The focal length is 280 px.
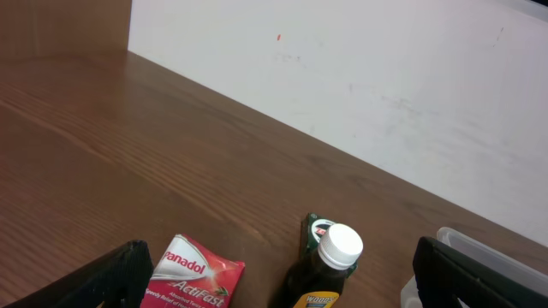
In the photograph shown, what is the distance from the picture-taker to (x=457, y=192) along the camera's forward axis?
0.581 m

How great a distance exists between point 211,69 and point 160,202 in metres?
0.397

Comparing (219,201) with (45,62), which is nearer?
(219,201)

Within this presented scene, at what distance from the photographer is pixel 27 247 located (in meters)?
0.231

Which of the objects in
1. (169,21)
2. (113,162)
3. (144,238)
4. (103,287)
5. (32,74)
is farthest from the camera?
(169,21)

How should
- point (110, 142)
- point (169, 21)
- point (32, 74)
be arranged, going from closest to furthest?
point (110, 142) < point (32, 74) < point (169, 21)

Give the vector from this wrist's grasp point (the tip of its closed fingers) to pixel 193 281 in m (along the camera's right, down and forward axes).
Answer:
(-0.064, 0.067, 0.124)

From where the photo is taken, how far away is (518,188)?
544mm

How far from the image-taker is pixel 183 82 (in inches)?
24.93

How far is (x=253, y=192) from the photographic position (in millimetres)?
394

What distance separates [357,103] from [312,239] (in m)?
0.342

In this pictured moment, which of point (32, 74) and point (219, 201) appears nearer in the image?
point (219, 201)

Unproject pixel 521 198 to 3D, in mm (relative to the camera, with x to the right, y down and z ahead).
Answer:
(490, 87, 550)

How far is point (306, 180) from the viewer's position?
468 millimetres

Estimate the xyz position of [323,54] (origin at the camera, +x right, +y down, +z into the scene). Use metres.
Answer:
(0.093, -0.198, 0.548)

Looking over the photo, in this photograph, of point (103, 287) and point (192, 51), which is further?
point (192, 51)

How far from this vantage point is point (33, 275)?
0.216m

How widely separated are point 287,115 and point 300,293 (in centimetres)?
44.6

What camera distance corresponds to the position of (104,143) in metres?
0.373

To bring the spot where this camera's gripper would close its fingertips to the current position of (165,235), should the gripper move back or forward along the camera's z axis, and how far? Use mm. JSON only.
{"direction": "forward", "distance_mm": 193}

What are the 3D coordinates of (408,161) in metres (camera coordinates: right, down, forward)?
(0.278, 0.014, 0.585)

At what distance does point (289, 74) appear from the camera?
1.915 feet

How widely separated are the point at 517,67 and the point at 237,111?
20.28 inches

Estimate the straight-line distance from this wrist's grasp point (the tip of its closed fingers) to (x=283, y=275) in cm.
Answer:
22.4

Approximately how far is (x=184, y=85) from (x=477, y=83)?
578 mm

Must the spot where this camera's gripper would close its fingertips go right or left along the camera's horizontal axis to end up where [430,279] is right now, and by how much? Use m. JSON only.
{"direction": "right", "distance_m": 0.049}

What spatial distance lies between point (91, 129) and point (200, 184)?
17.5cm
